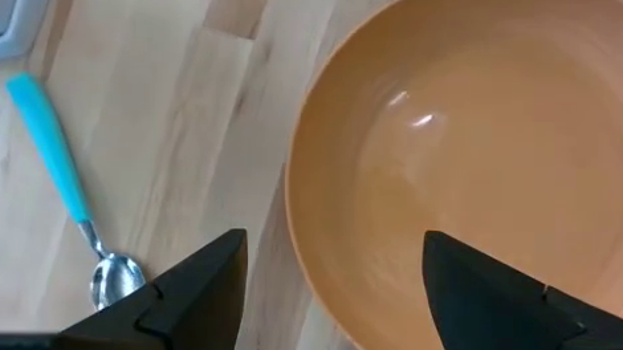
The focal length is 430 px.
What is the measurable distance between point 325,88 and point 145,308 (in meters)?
0.208

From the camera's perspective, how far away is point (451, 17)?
265 mm

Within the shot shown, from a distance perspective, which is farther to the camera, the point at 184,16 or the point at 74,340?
the point at 184,16

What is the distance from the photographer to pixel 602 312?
0.067 m

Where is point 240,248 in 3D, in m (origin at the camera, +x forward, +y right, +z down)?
(0.093, -0.016, 0.016)

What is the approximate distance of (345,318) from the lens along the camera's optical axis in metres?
0.255

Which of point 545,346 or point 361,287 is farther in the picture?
point 361,287

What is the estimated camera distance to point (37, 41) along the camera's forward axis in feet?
0.981

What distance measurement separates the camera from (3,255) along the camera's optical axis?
296 millimetres

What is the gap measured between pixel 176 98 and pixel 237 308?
0.745 ft

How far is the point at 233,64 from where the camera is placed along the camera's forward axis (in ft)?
0.951

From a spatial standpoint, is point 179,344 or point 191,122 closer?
point 179,344

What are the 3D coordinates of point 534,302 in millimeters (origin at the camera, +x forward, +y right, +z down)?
(70, 36, 21)

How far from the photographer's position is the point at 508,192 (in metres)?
0.276

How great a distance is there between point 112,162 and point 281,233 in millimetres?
127

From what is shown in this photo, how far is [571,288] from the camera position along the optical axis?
272 mm

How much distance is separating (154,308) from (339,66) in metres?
0.214

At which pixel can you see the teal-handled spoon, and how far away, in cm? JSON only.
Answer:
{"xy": [64, 187], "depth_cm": 28.5}
